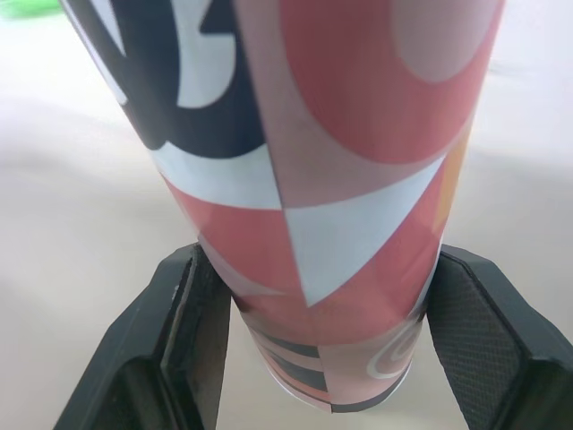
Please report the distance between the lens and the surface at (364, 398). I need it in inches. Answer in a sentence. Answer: The camera is 3.5 in from the surface at (364, 398).
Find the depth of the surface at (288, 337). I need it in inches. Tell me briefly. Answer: Looks like 2.9 in.
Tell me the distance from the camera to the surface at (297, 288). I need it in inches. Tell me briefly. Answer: Close to 2.4 in.
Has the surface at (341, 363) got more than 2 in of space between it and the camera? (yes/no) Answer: yes
